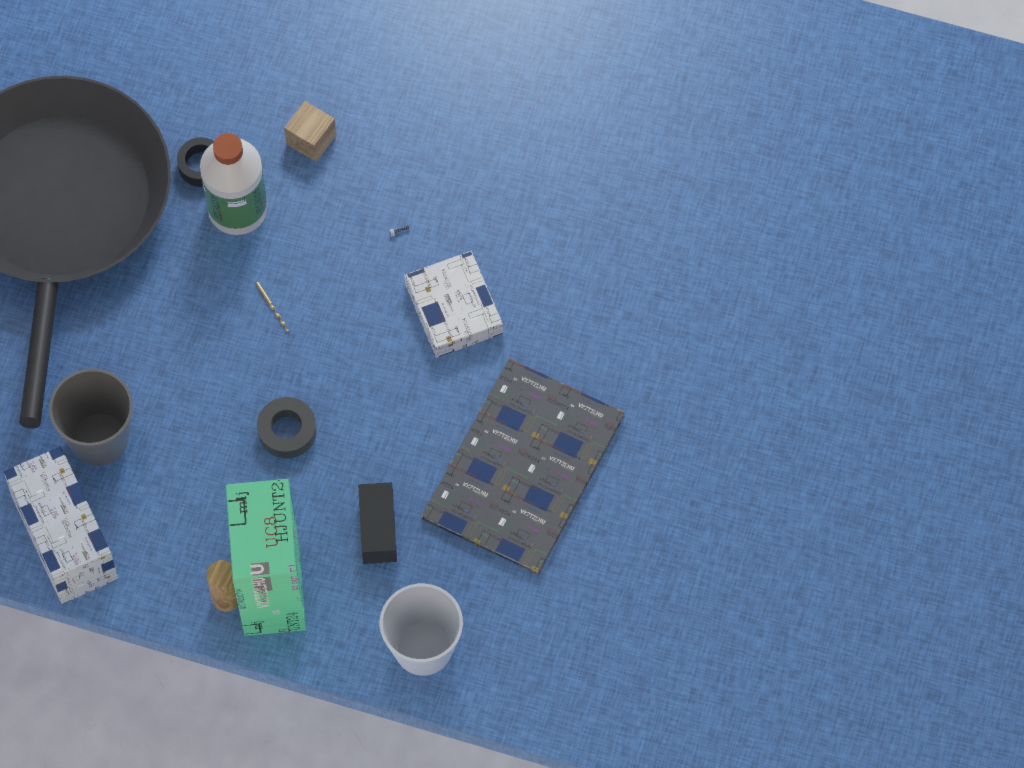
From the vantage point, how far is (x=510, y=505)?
4.084 m

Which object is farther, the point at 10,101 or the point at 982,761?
the point at 10,101

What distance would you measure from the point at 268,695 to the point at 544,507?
823 millimetres

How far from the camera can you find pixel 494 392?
4.133 meters

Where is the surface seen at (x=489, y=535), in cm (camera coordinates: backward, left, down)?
(-407.1, 2.3, 15.3)

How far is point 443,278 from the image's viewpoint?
4166mm

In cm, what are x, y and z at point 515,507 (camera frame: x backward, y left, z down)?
(-408.3, -0.4, 12.5)

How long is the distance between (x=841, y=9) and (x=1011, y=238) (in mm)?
320

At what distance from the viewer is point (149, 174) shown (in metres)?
4.236

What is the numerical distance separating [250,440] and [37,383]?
0.740ft

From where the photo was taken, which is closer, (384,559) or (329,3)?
(384,559)

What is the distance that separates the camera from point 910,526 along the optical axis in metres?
4.083

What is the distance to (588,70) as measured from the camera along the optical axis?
14.075ft

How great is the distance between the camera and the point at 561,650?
403.4cm

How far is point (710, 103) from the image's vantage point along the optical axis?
14.020 feet

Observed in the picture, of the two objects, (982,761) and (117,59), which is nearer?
(982,761)

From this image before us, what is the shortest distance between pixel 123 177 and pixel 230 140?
7.49 inches
